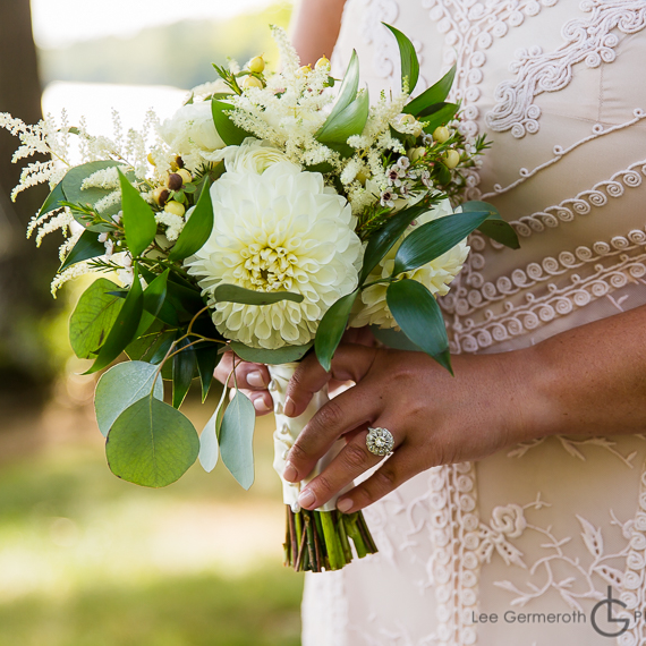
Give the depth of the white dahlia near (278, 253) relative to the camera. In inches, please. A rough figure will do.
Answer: 21 inches.
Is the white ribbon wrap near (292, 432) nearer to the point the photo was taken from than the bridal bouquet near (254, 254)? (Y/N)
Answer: N.
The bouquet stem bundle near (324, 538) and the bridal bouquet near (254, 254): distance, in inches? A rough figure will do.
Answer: 9 inches.
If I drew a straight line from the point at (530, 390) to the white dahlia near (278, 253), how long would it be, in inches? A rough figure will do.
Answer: 8 inches.
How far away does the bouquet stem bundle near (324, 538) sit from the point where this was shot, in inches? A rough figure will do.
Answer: 25 inches.
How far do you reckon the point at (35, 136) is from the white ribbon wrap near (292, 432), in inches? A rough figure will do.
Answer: 10 inches.
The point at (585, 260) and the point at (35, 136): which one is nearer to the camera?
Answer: The point at (35, 136).
